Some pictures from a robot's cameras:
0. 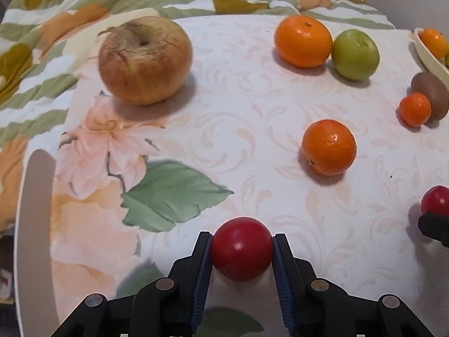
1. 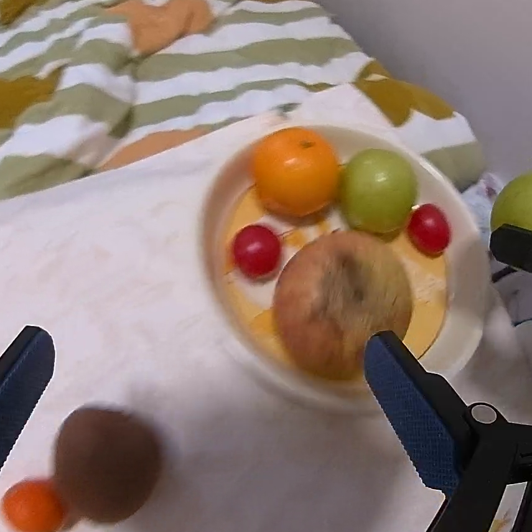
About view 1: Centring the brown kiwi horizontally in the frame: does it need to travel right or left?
right

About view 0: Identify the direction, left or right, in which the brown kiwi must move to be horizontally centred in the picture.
left

